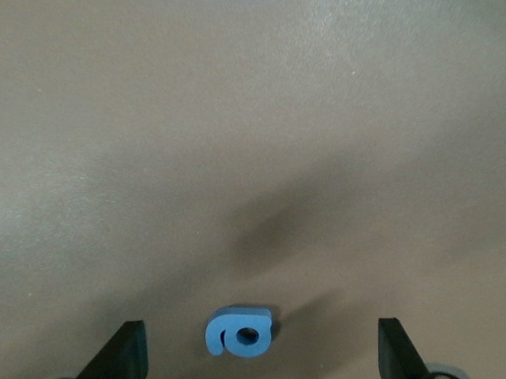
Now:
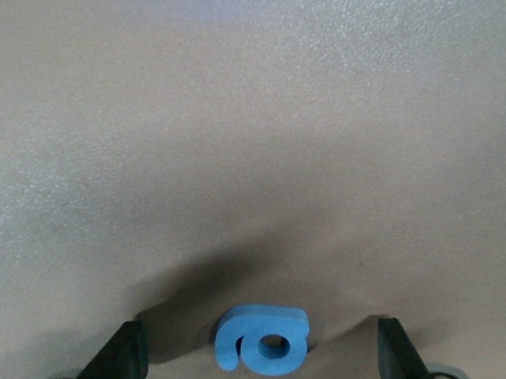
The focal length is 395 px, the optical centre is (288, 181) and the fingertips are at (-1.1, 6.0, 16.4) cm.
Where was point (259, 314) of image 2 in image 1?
[236, 314]
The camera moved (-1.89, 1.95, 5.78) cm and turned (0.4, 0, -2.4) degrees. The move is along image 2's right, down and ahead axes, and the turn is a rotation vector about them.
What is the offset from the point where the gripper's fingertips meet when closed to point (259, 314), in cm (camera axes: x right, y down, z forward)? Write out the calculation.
Match in image 1: (236, 314)
Lens distortion: small
Without the rotation = (236, 314) rotated by (-0.4, 0, 2.4) degrees = (230, 315)
Disparity in x = 230 − 259 = -29 px
Pixels from centre = 230 − 288 = -58 px
Depth = (focal length × move right − pixels from centre × move ahead) ÷ disparity = (395 × (-1.89) − (-58) × 5.78) ÷ (-29) = (-746.55 − (-335.24)) ÷ (-29) = -411.31 ÷ (-29) = 14.2 cm
Right of the camera = (x − centre x) × depth ÷ focal length = (259 − 288) × 14.2 ÷ 395 = -1.0 cm
Down from the camera = (y − centre y) × depth ÷ focal length = (314 − 181) × 14.2 ÷ 395 = 4.8 cm
From the fingertips = (right, down, depth) − fingertips = (-1.0, 4.8, 14.2) − (-1.1, 6.0, 16.4) = (0.1, -1.2, -2.2) cm
Is that point where the fingertips would close? maybe
